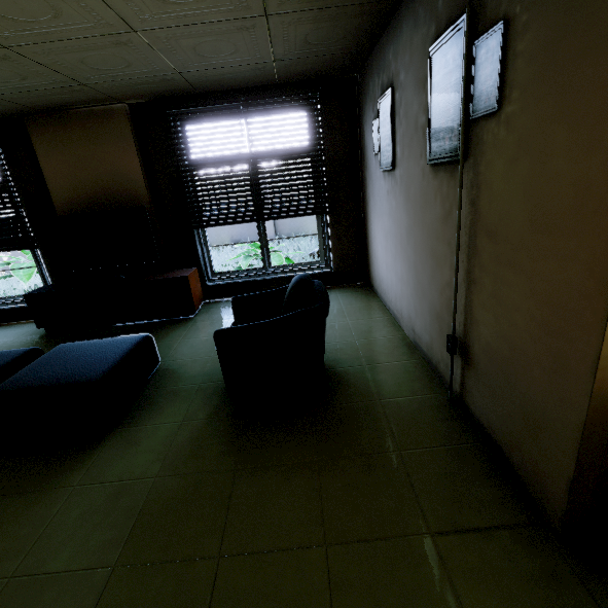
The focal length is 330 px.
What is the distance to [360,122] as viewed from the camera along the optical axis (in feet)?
14.5

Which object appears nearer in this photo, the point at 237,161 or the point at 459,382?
the point at 459,382

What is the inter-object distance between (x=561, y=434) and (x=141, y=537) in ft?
6.64

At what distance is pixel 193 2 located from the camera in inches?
86.1

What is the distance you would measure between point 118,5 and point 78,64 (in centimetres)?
116

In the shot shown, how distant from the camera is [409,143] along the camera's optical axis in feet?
8.83

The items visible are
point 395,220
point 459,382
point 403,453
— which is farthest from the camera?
point 395,220

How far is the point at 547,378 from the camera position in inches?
55.6

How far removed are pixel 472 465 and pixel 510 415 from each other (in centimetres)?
38

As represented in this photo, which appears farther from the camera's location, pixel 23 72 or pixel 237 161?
pixel 237 161

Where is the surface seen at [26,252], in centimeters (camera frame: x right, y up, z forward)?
(-729, 136, 862)

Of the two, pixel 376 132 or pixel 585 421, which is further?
pixel 376 132

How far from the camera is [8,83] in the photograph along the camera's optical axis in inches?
125

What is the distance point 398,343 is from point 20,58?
13.5 feet

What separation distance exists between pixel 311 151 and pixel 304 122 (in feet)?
1.20

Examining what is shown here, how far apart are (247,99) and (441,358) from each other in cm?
395

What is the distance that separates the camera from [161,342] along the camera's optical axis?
3.92m

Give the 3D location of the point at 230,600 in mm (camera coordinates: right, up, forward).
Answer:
(-304, -1234, 1386)

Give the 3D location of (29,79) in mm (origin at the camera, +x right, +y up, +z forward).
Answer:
(-2641, 2160, 3137)

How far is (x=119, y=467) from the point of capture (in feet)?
7.02

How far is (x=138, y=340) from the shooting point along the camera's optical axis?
3082mm

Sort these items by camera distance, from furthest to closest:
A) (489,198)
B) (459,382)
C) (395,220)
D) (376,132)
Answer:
(376,132) → (395,220) → (459,382) → (489,198)

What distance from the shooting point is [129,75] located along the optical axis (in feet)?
10.9
